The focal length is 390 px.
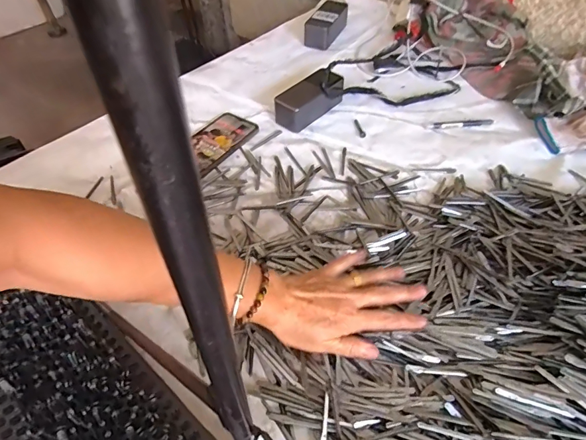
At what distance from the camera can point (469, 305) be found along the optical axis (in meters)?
0.441

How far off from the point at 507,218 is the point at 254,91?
0.490 metres

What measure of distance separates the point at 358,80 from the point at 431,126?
172mm

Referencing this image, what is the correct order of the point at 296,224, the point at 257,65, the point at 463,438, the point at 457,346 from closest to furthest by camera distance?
the point at 463,438
the point at 457,346
the point at 296,224
the point at 257,65

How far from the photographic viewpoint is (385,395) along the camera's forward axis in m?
0.379

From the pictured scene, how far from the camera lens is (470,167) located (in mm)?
605

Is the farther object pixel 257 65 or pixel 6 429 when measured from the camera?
pixel 257 65

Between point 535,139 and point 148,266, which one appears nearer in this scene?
point 148,266

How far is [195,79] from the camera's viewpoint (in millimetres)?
757

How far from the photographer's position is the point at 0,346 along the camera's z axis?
1.094ft

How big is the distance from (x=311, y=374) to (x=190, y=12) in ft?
5.632

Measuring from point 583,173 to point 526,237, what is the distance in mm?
227

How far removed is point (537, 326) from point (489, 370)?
0.259 feet

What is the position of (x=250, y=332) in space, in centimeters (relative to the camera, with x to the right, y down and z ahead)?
(-4.5, 11.9, 41.8)

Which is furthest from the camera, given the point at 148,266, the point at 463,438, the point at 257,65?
the point at 257,65

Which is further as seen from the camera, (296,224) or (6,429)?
(296,224)

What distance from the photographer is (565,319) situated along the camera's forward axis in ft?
1.316

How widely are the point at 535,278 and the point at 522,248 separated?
0.038 metres

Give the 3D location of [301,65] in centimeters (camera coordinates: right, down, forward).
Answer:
(1.7, -31.3, 80.0)

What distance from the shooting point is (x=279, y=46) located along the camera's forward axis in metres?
0.847

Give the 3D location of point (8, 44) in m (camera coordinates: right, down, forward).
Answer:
(-1.443, -0.891, 2.001)

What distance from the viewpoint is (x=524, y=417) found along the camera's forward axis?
0.361 m

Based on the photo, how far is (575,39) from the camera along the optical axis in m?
0.776
